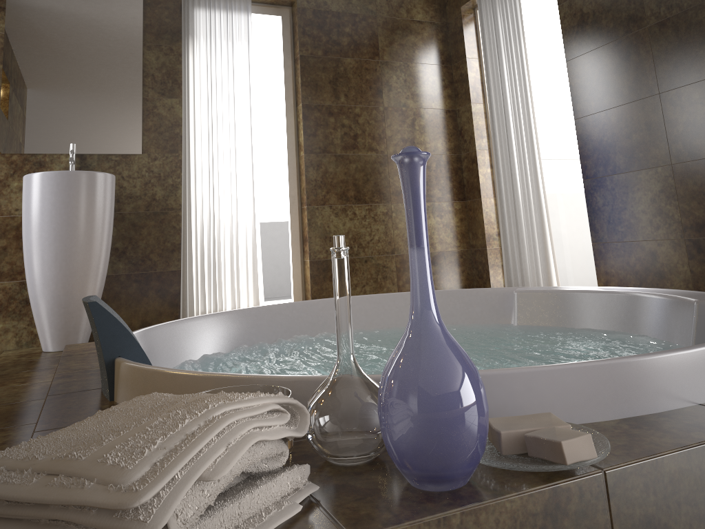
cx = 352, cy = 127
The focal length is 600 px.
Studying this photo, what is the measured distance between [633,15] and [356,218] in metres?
2.14

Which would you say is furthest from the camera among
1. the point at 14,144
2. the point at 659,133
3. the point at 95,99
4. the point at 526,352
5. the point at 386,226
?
the point at 386,226

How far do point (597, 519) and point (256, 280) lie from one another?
3172 millimetres

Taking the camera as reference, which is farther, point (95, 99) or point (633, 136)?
point (95, 99)

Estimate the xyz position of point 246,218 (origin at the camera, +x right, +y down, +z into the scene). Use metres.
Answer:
(-0.67, 0.58, 3.79)

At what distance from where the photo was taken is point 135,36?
3790 millimetres

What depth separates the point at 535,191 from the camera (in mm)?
3712

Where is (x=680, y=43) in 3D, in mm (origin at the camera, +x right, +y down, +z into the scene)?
(1582, -404, 2869)

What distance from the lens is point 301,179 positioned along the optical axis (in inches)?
162

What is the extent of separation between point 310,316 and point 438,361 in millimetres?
1838

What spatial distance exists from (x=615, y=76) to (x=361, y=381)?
9.38 feet

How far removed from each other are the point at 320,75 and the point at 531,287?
2.29 m

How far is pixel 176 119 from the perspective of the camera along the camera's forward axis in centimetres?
379

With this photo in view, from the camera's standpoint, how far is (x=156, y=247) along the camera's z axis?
11.7 feet

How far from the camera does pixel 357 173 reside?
420 cm

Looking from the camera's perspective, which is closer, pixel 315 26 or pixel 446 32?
pixel 315 26

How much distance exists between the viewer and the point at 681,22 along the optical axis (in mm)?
2864

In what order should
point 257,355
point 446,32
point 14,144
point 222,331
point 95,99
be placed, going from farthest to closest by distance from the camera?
point 446,32 > point 95,99 > point 14,144 > point 222,331 > point 257,355

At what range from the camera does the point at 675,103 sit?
114 inches

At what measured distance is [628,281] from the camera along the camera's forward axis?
3.12m

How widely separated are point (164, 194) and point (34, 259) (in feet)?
2.74

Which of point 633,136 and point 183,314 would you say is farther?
point 183,314

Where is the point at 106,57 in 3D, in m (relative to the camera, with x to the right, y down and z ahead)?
(-1.53, -0.43, 3.69)
